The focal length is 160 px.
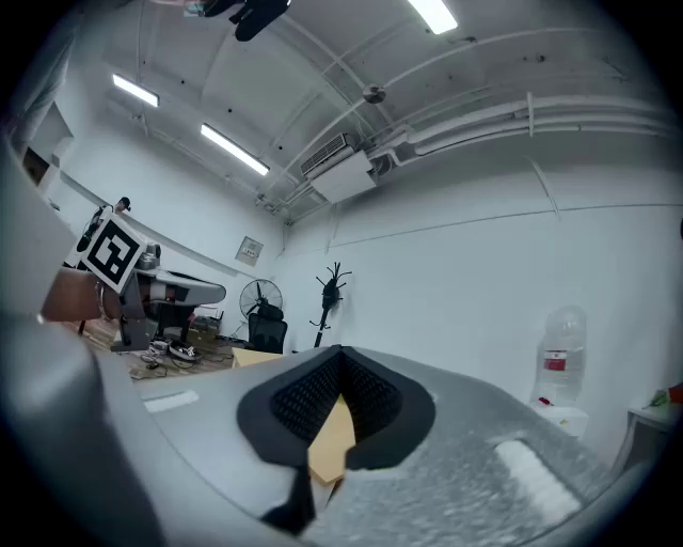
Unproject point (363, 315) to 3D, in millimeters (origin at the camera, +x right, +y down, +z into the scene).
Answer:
(212, 472, 1519)

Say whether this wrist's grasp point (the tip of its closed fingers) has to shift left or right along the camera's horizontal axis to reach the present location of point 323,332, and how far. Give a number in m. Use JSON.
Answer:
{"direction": "left", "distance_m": 0.195}

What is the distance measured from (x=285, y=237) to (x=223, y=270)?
1.583 metres

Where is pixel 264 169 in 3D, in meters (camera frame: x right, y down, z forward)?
(-1.091, -1.376, 1.955)

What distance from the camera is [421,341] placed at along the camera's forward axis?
107.1 centimetres

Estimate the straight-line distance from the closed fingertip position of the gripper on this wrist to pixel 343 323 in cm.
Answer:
163.3

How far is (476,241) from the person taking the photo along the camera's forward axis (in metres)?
1.047

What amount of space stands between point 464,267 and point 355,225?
1461 millimetres

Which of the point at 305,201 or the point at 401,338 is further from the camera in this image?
the point at 305,201

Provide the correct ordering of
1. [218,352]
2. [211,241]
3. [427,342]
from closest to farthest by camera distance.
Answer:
[427,342]
[218,352]
[211,241]

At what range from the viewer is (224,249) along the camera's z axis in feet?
9.238

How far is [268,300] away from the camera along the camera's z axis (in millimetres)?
2566

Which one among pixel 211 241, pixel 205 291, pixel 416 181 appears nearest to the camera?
pixel 205 291

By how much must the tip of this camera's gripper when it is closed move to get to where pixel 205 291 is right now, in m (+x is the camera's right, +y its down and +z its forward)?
(-0.182, -0.019, 0.078)

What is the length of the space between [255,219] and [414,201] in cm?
318.5

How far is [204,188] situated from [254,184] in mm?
1045

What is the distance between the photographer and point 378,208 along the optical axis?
2.017 metres

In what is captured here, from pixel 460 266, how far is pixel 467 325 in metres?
0.442

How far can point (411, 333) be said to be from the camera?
1.143 metres

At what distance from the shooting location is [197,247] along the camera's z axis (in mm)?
2434

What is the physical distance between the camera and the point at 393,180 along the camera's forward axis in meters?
2.056

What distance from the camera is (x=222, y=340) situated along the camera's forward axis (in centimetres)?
254.2

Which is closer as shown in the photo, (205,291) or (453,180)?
(205,291)

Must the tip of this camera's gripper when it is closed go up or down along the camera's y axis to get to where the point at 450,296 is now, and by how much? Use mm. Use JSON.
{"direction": "down", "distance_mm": 165}

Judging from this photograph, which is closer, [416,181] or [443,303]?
[443,303]

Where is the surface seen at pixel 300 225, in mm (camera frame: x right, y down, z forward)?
(-944, -941, 3594)

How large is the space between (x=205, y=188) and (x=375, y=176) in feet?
10.542
